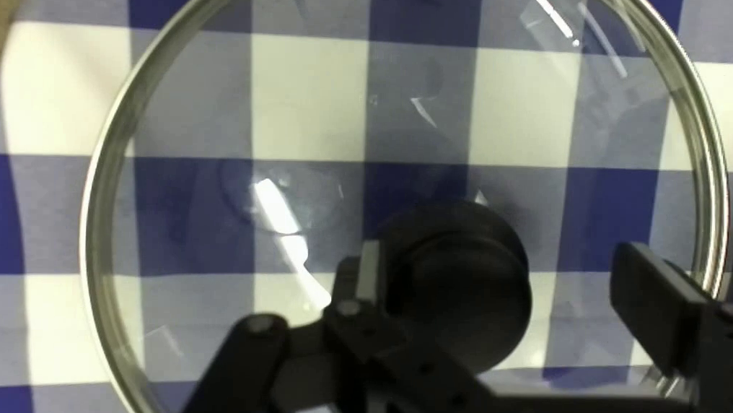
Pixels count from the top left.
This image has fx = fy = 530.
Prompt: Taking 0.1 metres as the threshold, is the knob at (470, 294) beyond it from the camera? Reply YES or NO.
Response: YES.

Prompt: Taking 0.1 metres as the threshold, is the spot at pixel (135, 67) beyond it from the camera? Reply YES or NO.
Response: YES.

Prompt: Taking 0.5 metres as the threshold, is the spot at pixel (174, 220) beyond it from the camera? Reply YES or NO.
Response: NO.

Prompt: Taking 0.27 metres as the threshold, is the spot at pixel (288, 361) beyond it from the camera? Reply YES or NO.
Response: NO.

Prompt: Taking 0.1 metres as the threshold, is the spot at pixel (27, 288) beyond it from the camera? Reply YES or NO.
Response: YES.

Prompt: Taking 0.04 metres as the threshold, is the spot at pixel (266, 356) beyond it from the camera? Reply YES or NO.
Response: YES.

